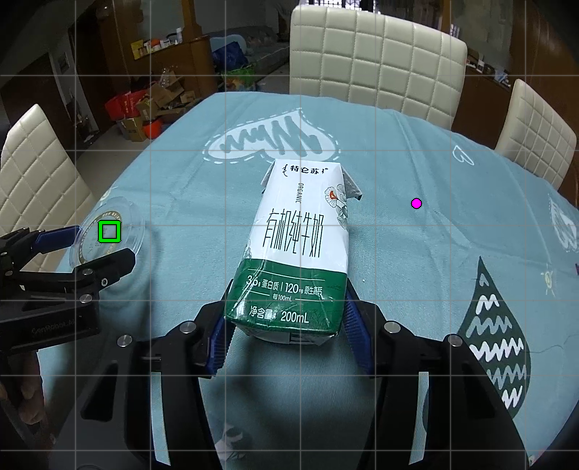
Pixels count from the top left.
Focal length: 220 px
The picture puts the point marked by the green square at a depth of thirteen centimetres.
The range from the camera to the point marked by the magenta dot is twenty centimetres.
